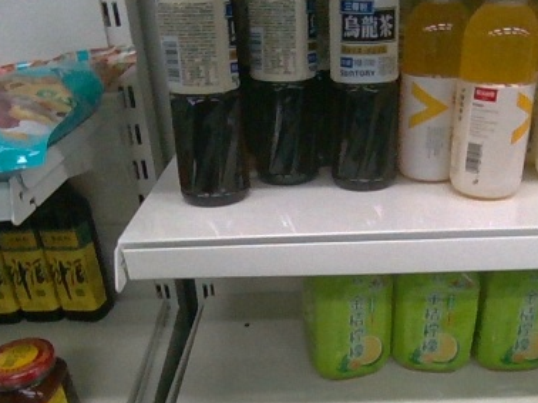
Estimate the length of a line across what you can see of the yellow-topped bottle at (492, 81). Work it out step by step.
Physical span ≈ 6.2 cm
Edge pixels: (460, 78), (534, 87)
Span in the image = sqrt((534 - 460)^2 + (87 - 78)^2) = 75 px
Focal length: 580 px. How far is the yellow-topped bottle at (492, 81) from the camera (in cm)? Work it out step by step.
Distance from the camera = focal length * physical span / span in the image = 580 * 6.2 / 75 = 47.9 cm
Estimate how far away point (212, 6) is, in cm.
45.2
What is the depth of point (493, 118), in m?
0.484
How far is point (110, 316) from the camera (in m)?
0.850
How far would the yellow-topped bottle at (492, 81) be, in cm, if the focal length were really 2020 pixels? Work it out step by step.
Distance from the camera = focal length * physical span / span in the image = 2020 * 6.2 / 75 = 167.0 cm
